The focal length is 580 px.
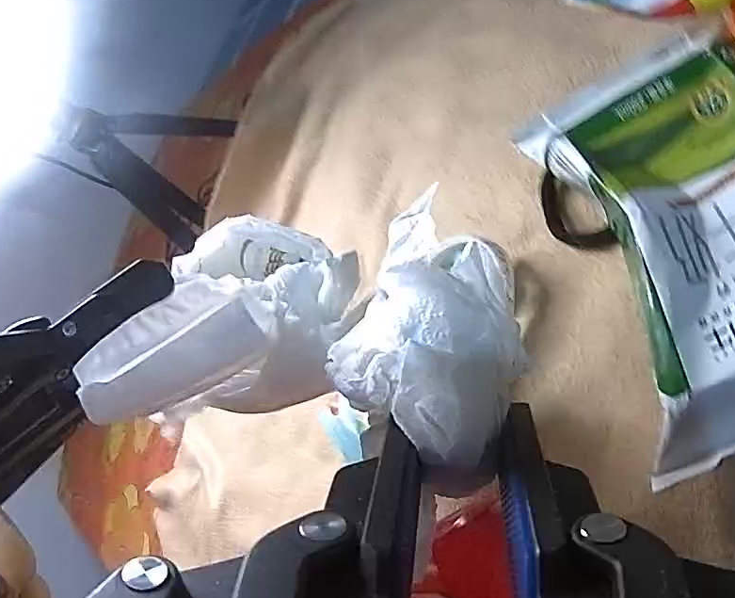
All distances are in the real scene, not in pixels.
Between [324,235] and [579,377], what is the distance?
0.195m

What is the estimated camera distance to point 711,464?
0.127 meters

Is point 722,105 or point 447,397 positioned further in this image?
point 722,105

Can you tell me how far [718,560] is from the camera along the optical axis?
0.436 feet

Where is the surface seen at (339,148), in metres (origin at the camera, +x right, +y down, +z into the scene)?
(-0.020, -0.098, 0.373)

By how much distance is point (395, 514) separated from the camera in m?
0.085

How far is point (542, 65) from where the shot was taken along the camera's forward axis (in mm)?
260

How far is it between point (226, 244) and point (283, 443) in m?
0.153

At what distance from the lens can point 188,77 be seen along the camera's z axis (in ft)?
3.220

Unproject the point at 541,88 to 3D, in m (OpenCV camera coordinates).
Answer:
(0.082, -0.101, 0.256)

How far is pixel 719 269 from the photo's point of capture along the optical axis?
140 mm

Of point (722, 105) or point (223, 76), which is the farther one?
point (223, 76)

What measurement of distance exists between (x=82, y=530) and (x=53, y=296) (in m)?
0.386

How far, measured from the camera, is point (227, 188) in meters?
0.421

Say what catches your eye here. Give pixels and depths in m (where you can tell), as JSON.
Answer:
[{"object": "bag", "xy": [437, 334], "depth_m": 0.105}, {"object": "black ring", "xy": [567, 212]}]

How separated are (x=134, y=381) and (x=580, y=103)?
0.175 metres

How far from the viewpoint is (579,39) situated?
24.8 cm

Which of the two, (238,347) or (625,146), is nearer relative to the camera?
(238,347)
